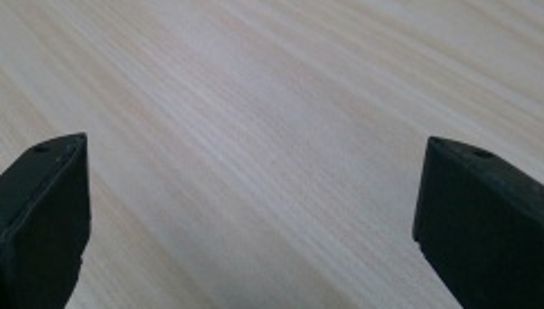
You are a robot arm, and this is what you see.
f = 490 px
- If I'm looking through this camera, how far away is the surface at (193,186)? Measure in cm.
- 15 cm.
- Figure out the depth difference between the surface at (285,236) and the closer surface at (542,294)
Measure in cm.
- 8 cm.
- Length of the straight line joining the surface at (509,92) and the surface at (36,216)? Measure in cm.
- 16 cm.
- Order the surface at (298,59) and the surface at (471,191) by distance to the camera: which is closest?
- The surface at (471,191).
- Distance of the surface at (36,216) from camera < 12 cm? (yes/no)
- Yes.
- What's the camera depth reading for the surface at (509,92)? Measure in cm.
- 17 cm.
